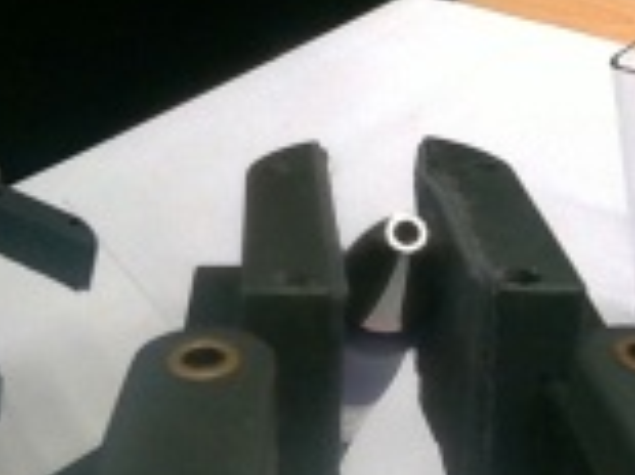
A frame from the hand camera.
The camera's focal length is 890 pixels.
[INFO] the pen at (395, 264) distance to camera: 0.094m
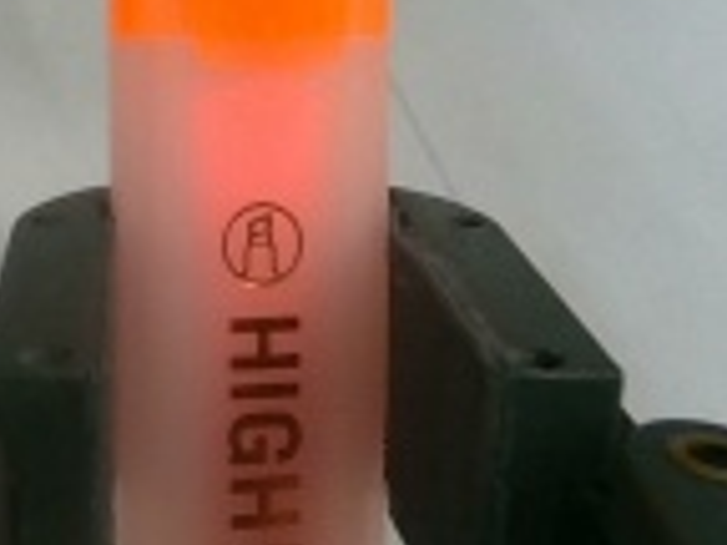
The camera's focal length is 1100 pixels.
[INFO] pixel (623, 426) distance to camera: 0.080m
